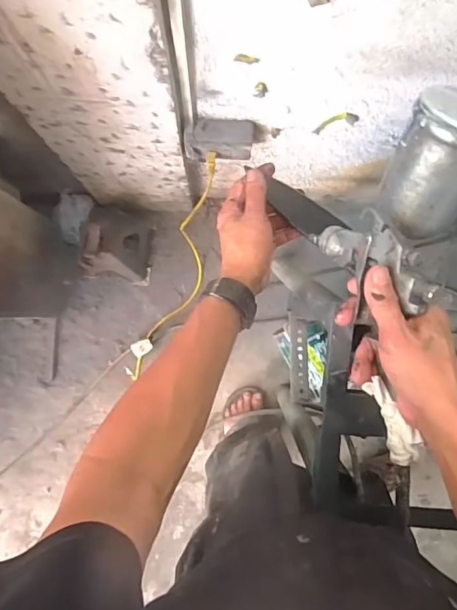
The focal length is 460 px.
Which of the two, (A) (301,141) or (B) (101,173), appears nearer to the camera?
(A) (301,141)

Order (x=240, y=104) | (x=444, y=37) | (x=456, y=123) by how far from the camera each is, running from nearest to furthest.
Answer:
1. (x=456, y=123)
2. (x=444, y=37)
3. (x=240, y=104)

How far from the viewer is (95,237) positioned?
102.3cm

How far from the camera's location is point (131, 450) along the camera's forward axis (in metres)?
0.349

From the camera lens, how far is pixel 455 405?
327 millimetres

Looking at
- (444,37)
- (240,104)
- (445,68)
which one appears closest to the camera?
(444,37)

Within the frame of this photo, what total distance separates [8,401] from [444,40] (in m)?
1.284

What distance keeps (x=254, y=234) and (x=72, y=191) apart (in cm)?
90.9

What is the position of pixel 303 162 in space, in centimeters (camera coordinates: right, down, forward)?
(16.9, -32.2, 102.1)

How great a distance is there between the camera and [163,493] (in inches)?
14.04

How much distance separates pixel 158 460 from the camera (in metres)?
0.359

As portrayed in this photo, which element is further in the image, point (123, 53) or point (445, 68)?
point (445, 68)

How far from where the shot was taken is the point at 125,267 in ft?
3.980

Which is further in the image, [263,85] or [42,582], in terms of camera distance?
[263,85]

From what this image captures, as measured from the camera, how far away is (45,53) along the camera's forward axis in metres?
0.566

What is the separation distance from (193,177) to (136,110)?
0.395m

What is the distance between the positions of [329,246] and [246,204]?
11.6 centimetres

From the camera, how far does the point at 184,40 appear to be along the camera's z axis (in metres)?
0.571

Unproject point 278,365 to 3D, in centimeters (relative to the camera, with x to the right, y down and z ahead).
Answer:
(13.9, 16.8, 127.2)

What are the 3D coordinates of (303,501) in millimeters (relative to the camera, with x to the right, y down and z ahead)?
(81, 209, 491)

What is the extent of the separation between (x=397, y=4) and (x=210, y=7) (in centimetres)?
21.3

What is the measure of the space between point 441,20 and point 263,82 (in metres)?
0.254

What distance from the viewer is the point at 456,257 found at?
4.300 feet
